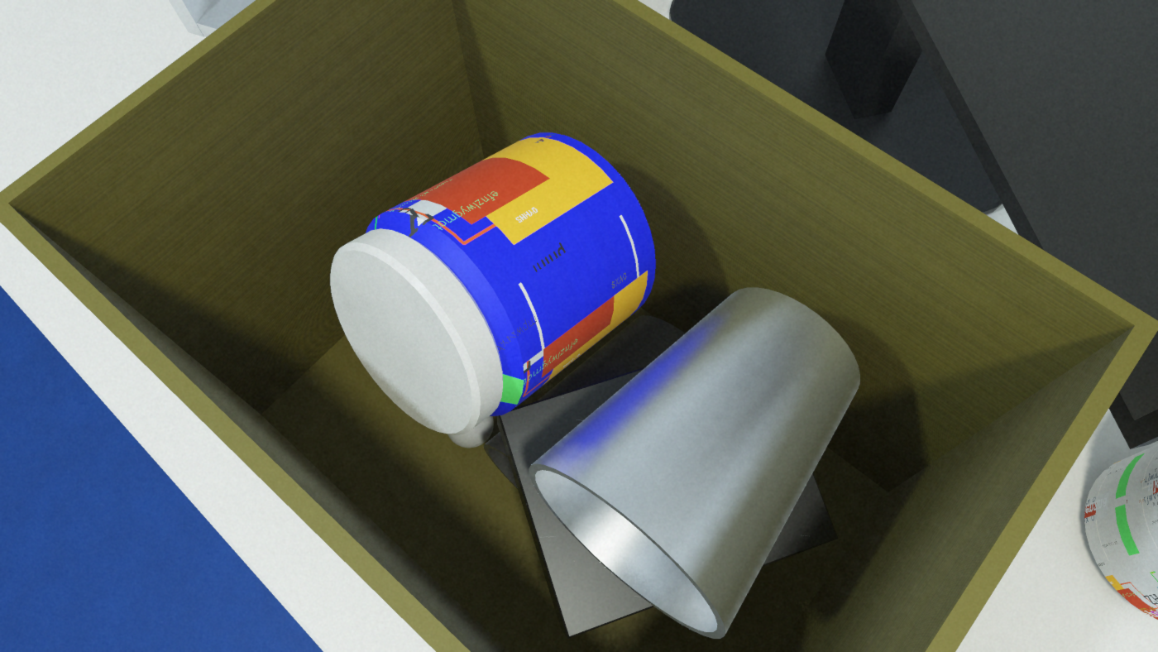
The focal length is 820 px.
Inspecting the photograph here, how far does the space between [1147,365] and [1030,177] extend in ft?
0.303

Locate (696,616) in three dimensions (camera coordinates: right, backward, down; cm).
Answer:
(4.1, -28.4, 10.0)

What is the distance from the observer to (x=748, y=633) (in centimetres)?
40.7

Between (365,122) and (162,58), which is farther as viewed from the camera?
(162,58)

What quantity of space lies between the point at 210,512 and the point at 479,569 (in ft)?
0.490

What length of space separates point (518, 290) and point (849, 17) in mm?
341

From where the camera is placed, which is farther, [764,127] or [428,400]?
[428,400]

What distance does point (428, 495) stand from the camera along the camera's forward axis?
0.438m

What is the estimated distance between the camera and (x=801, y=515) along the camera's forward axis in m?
0.324

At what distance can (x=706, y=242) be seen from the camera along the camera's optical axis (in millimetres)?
372

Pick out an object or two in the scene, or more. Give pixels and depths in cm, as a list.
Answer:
- cup (704, 455): 25.0 cm

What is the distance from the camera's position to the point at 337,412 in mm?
458

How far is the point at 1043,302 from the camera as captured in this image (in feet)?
0.837

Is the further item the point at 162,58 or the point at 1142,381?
the point at 162,58

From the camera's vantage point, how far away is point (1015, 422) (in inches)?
11.27

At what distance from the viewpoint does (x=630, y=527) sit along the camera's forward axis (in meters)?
0.313

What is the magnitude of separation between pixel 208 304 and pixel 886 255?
0.935 ft

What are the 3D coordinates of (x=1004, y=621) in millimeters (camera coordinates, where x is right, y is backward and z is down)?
(213, -411, 148)
